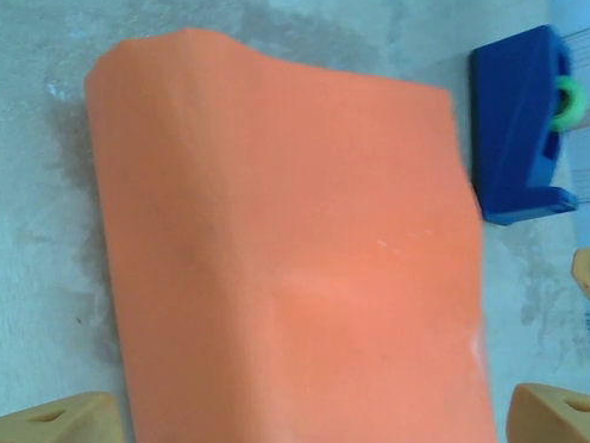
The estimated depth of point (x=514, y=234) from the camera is 45 cm.
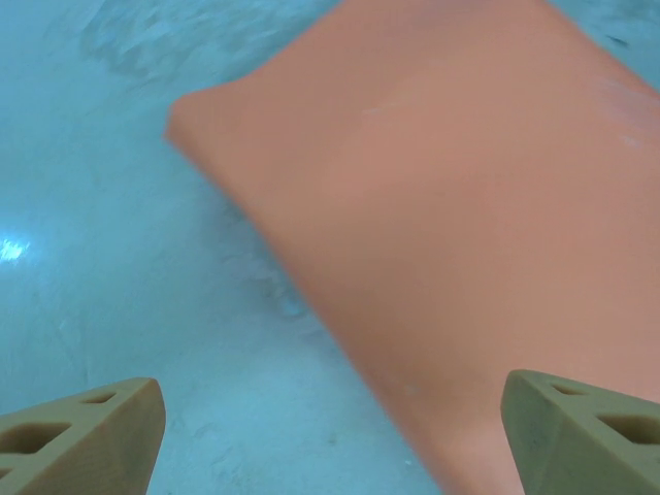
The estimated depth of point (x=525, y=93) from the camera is 16 cm.
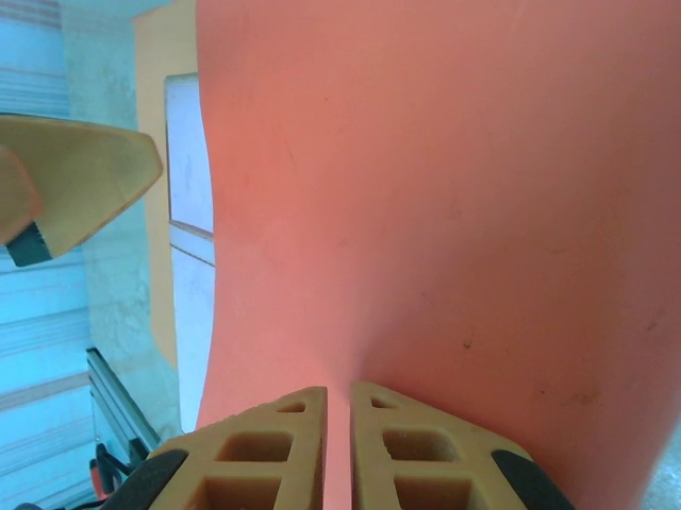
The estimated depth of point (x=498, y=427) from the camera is 7 cm.
